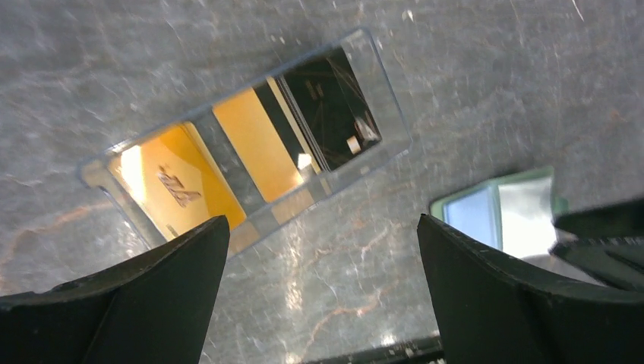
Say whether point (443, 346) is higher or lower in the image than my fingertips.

lower

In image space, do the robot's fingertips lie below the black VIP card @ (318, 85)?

yes

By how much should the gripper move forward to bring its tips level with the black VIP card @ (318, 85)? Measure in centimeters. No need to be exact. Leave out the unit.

14

